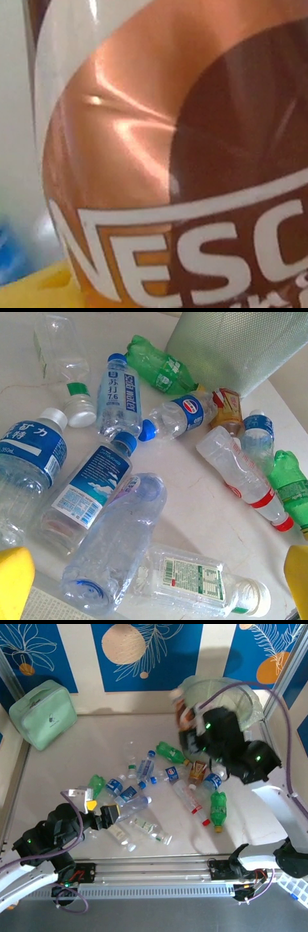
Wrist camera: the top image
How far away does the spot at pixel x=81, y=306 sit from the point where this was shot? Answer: Looks like 7.9 centimetres.
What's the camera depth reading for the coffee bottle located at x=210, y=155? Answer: It's 6.5 centimetres away.
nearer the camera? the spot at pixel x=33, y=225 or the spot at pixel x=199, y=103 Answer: The spot at pixel x=199, y=103 is closest.
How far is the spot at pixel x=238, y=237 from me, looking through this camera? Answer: Depth: 6.6 centimetres.
